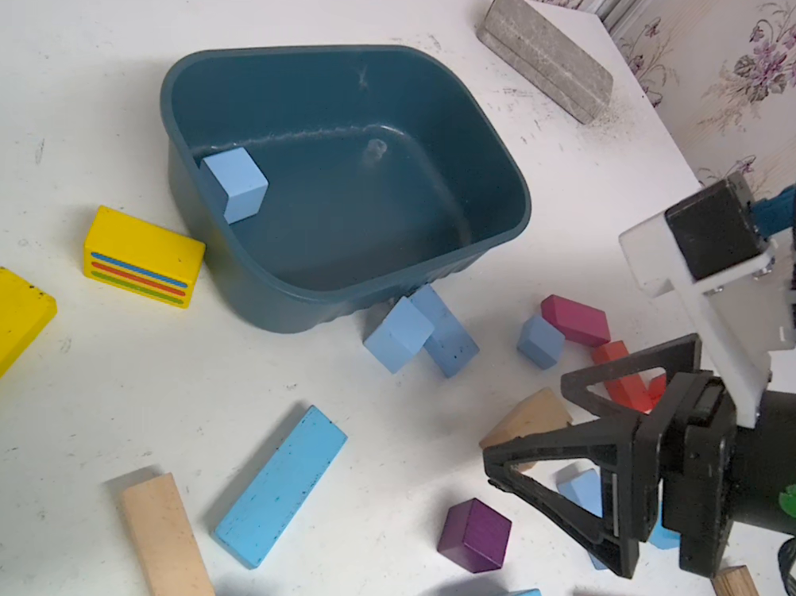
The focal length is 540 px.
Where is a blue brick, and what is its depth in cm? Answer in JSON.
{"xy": [262, 512], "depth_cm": 27.8}
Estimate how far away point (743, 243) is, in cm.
20.3
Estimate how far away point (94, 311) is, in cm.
29.3
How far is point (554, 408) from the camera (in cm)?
37.8
